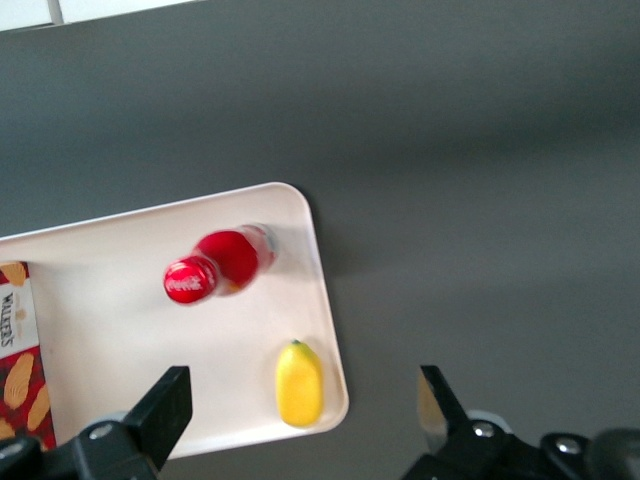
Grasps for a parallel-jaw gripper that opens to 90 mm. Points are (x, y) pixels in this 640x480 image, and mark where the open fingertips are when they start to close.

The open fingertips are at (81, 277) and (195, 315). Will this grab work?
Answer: No

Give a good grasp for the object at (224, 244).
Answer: [[193, 233], [234, 307]]

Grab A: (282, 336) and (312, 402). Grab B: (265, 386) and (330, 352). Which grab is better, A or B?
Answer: B

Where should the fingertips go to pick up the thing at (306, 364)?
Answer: [[269, 378], [334, 376]]

